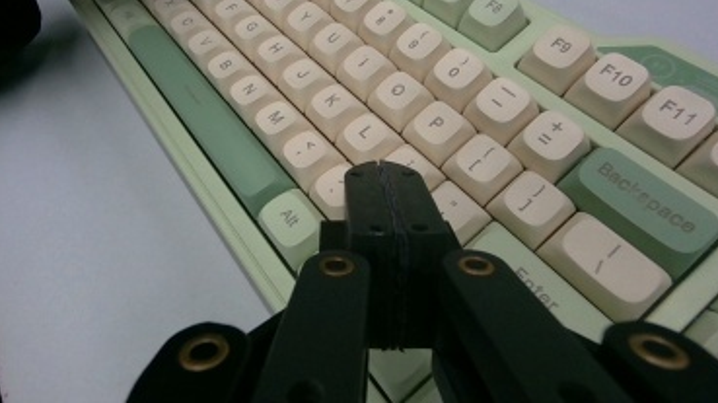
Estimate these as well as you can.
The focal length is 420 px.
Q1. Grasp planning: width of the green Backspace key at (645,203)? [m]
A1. 0.018

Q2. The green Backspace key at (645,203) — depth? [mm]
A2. 110

